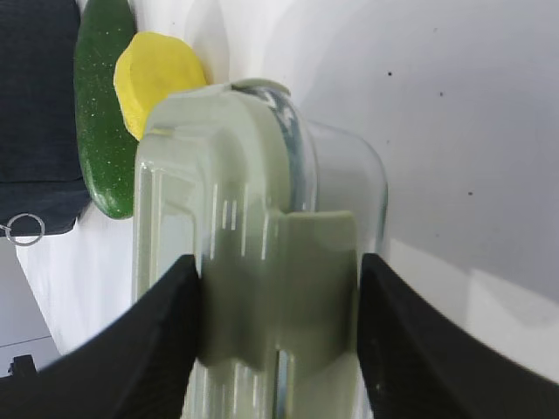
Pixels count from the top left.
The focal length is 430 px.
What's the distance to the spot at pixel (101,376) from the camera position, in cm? Approx. 6.6 centimeters
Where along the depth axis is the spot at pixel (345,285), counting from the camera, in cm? Approx. 10.7 centimeters
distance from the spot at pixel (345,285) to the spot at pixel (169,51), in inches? Approx. 6.9 inches
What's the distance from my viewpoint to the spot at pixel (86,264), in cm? Approx. 46.1 centimeters
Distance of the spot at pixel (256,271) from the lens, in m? Approx. 0.103 meters
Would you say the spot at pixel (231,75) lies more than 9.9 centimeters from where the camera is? Yes
